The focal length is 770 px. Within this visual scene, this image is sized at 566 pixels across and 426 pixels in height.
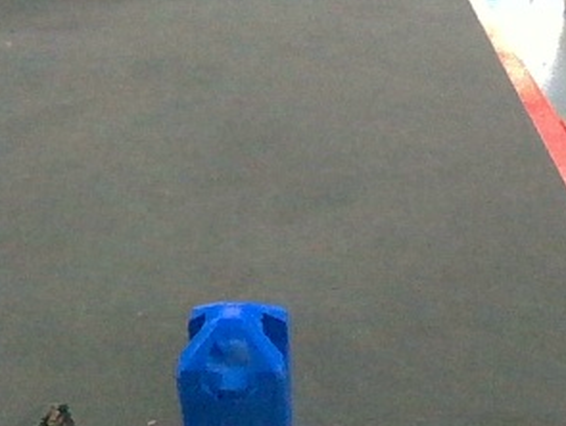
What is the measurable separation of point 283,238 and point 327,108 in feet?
0.968

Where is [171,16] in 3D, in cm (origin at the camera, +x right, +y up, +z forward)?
(-16.6, 29.4, 117.9)

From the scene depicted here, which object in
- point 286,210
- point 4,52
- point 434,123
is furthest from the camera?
point 4,52

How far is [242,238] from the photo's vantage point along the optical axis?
0.577 m

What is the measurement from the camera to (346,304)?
0.496 m

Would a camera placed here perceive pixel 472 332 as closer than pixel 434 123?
Yes

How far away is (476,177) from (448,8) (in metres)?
0.612

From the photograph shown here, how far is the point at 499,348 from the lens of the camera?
451 mm

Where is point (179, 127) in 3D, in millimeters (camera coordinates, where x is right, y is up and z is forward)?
(-103, 85, 783)

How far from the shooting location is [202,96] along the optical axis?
86.7 centimetres

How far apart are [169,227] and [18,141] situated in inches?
9.68

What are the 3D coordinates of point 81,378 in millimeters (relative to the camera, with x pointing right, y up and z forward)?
(-113, -94, 433)

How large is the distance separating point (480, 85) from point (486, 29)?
9.31 inches

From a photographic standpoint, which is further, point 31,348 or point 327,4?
point 327,4

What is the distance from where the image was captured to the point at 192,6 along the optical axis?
1.230m

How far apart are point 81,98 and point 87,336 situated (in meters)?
0.451

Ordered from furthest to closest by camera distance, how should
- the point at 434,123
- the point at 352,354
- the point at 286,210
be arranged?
the point at 434,123, the point at 286,210, the point at 352,354

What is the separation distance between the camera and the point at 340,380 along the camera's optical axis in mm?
425

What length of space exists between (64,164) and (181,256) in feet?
0.682

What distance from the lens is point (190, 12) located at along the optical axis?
1.204m

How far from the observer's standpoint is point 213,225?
23.50 inches

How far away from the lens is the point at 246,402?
1.035ft

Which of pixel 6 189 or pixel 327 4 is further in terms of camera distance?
pixel 327 4
